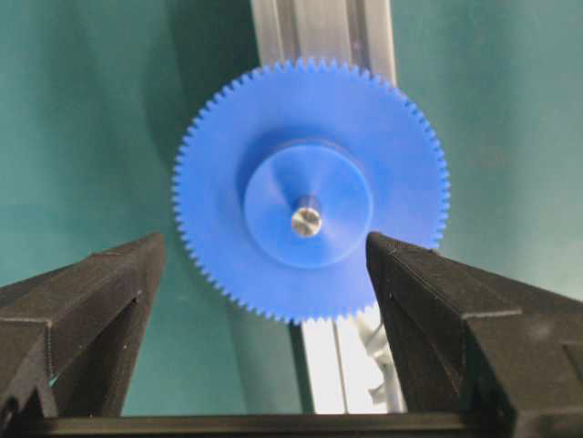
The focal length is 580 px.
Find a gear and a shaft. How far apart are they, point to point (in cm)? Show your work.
Gear: at (337, 196), depth ≈ 26.1 cm
Shaft: at (306, 221), depth ≈ 25.3 cm
Difference across the image ≈ 1.8 cm
Depth difference = 26.1 − 25.3 = 0.8 cm
Total distance = √(difference across the image² + depth difference²) = √(1.8² + 0.8²) = 2.0 cm
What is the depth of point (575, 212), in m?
0.321
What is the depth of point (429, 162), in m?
0.264
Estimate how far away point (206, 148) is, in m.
0.267
